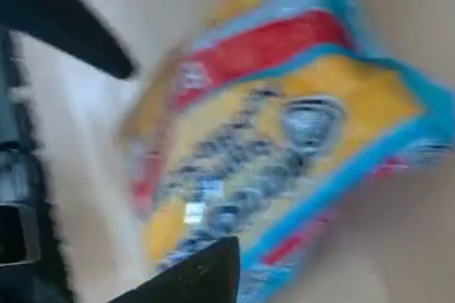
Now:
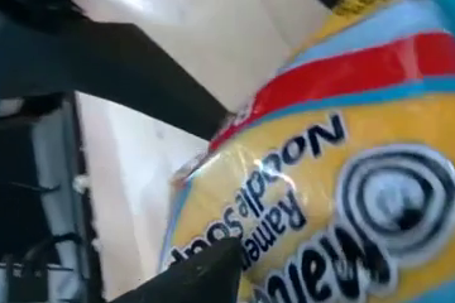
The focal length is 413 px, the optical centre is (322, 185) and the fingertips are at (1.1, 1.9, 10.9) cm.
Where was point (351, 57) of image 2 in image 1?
[263, 30]
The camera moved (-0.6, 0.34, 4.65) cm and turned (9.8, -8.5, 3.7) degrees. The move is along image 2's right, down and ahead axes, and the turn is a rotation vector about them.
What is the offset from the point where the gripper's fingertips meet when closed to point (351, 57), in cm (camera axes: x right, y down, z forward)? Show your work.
Match in image 1: (263, 30)
Lens distortion: small
Corrected for the turn = (263, 30) rotated by (-9.8, 8.5, -3.7) degrees = (319, 110)
Disparity in y = 110 - 57 = 53 px
Pixels from centre = 110 - 185 = -75 px
Depth = (focal length · move down - pixels from centre · move ahead) / disparity = (413 · 0.34 - (-75) · 4.65) / 53 = (140.42 - (-348.75)) / 53 = 489.17 / 53 = 9.2 cm
Right of the camera = (x - centre x) · depth / focal length = (351 - 322) · 9.2 / 413 = 0.6 cm
Down from the camera = (y - centre y) · depth / focal length = (57 - 185) · 9.2 / 413 = -2.9 cm
From the fingertips = (right, down, depth) - fingertips = (0.6, -2.9, 9.2) - (1.1, 1.9, 10.9) = (-0.5, -4.8, -1.7) cm
Between the fingers? no
